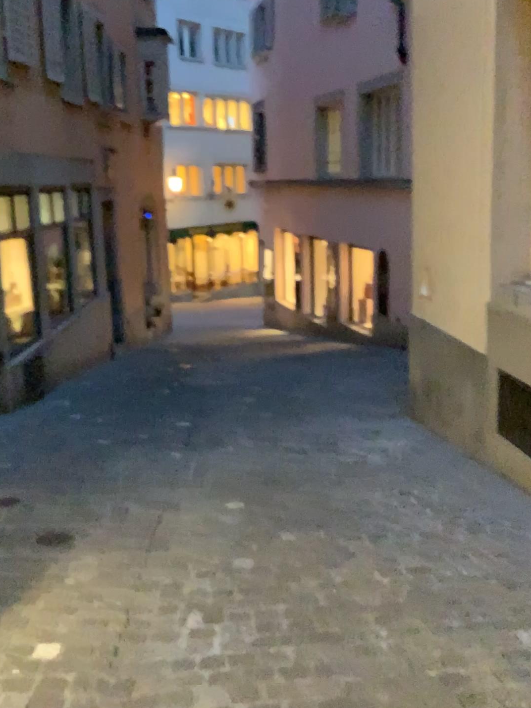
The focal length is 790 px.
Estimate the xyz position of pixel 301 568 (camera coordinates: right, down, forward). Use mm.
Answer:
(154, 918, 3435)

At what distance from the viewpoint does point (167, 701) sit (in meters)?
2.43

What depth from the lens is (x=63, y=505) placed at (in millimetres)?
4470

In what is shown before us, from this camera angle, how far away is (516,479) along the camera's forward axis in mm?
4489

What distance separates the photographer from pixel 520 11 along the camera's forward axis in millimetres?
4471

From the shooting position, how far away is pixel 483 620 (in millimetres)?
2876

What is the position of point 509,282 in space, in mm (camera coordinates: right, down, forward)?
(1444, -425, 4697)

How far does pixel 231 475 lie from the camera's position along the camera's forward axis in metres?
5.02

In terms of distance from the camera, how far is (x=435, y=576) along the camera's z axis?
329 centimetres

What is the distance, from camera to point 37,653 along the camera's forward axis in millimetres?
2726

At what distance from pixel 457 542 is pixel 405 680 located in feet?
4.07

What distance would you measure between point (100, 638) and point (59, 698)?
389 millimetres

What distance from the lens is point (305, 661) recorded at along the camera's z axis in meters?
2.65

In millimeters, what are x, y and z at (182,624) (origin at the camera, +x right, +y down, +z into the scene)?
(-305, 990, 2944)
